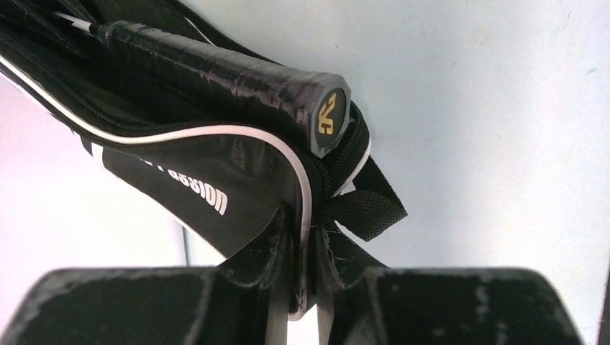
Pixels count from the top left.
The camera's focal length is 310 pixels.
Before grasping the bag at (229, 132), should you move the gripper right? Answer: nope
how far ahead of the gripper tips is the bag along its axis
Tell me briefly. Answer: 0.014 meters.
